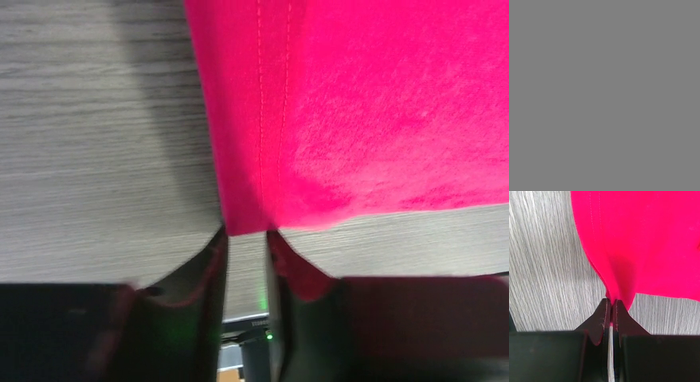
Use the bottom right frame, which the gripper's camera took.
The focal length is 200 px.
Query: Pick the nearer of pixel <603, 304> and pixel <696, 266>.
(A) pixel <696, 266> (B) pixel <603, 304>
Result: B
Query: If I'm looking through this camera, how far away is pixel <669, 233>?
(A) 172 millimeters (B) 261 millimeters
Result: A
Query: Check whether the distance from the camera to the red t-shirt seen at <665, 226> is below 400 millimeters.
(A) No (B) Yes
Result: B
